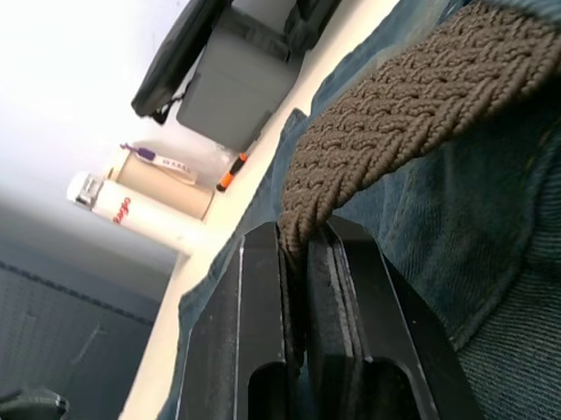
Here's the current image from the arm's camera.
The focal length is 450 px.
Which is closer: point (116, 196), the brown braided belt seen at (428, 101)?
the brown braided belt seen at (428, 101)
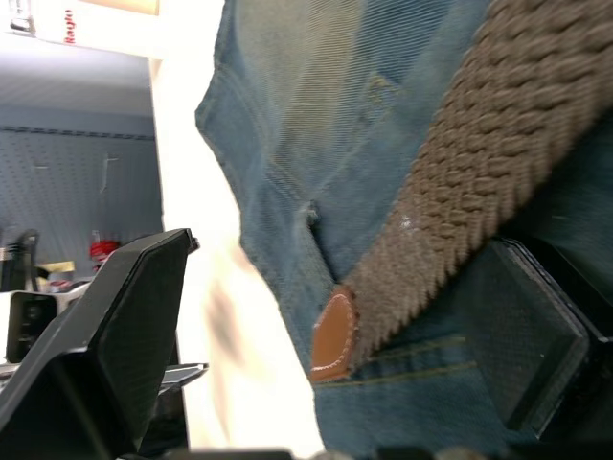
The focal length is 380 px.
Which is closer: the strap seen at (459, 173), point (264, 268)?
the strap seen at (459, 173)
